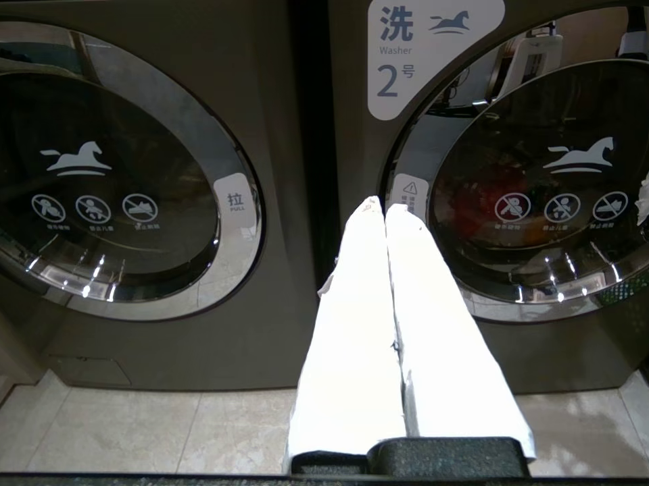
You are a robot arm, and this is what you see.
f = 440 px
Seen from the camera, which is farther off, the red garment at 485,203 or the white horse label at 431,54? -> Farther: the red garment
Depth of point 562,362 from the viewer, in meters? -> Roughly 0.946 meters from the viewpoint.
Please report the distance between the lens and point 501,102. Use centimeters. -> About 57.5 centimeters.
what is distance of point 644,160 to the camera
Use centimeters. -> 62.6 centimeters.
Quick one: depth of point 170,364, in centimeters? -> Depth: 104.2 centimeters.
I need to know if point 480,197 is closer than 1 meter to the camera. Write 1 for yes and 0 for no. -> 1
